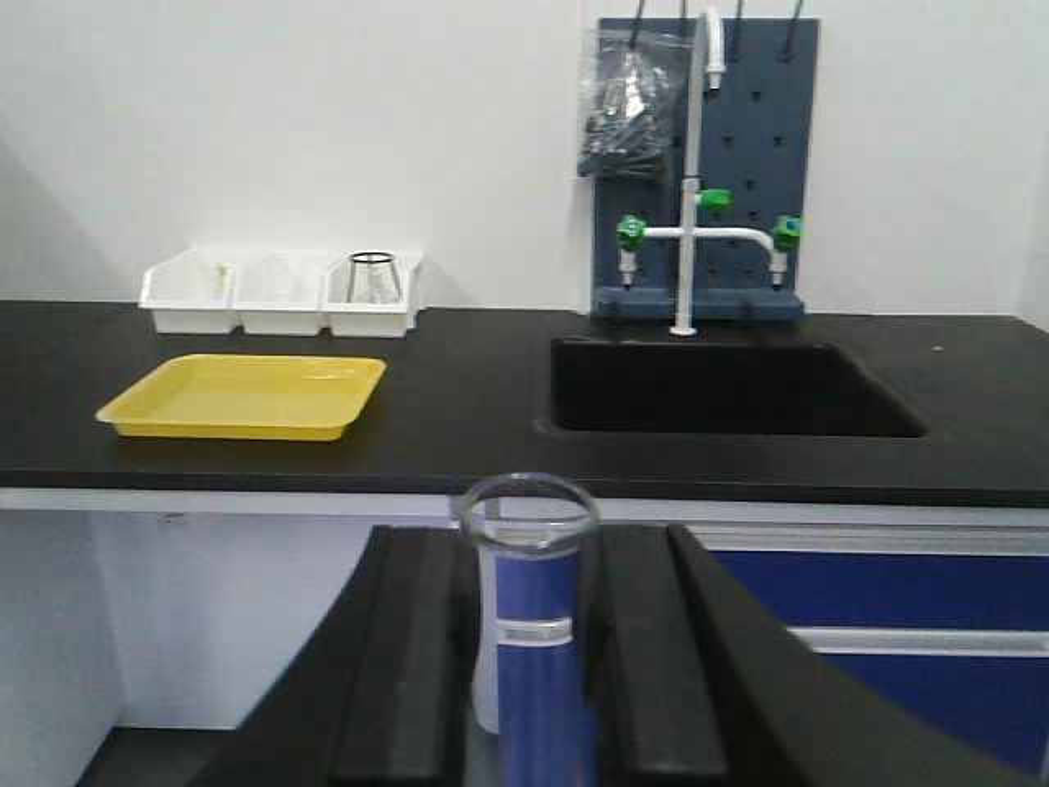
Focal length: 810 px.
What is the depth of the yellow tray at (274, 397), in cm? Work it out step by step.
Physical size ≈ 32.9 cm
Opposite edges: (120, 394), (368, 399)
Size in the image = √((368 − 120)² + (399 − 394)²) = 248 px
Distance = focal length × physical size / size in the image = 810 × 32.9 / 248 = 107.5 cm
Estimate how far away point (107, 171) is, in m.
1.56
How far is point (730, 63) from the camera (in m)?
1.46
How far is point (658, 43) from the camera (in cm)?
143.8
